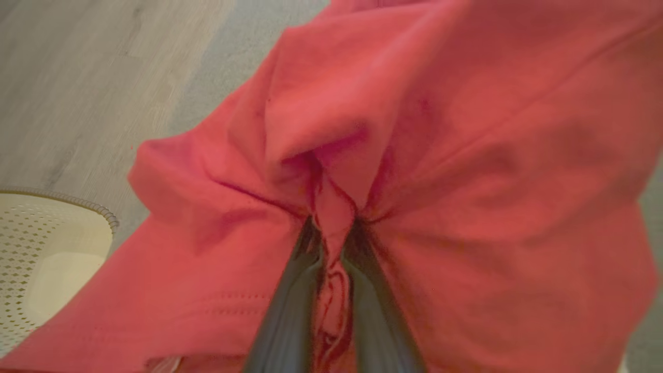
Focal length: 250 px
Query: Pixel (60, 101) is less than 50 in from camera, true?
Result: Yep.
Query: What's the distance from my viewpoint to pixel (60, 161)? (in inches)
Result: 21.5 in.
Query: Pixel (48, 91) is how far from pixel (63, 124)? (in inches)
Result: 4.4 in.
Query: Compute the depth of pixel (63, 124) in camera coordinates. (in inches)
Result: 22.3 in.
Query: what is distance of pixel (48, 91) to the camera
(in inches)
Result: 23.0 in.
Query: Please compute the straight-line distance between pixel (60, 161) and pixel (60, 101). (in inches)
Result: 6.4 in.
